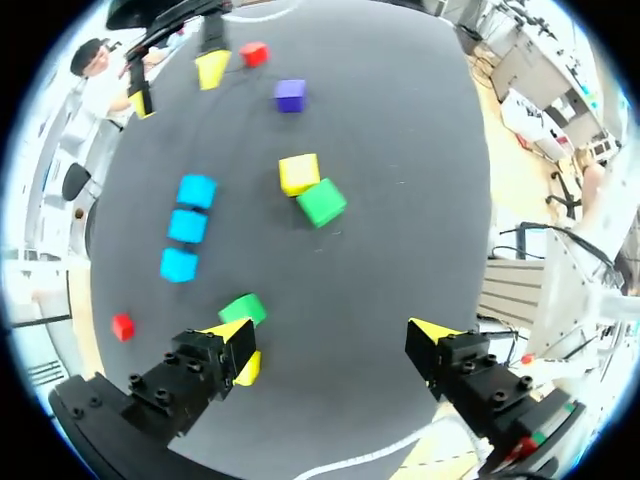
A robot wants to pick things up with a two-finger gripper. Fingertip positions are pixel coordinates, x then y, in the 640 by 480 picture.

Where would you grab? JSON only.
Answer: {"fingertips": [[173, 241], [189, 292]]}

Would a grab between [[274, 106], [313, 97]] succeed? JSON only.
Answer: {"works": true}

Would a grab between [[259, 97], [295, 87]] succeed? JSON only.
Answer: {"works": false, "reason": "slips"}

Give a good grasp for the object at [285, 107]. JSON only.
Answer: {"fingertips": [[273, 101], [315, 99]]}

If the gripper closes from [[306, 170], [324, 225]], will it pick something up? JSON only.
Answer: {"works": false, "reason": "finger_hits_object"}

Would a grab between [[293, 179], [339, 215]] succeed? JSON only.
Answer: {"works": false, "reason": "finger_hits_object"}

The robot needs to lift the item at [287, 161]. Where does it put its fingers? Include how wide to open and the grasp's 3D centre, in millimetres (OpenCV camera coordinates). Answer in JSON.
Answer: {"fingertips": [[283, 208], [336, 178]], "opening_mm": 61, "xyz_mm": [-20, -51, 204]}

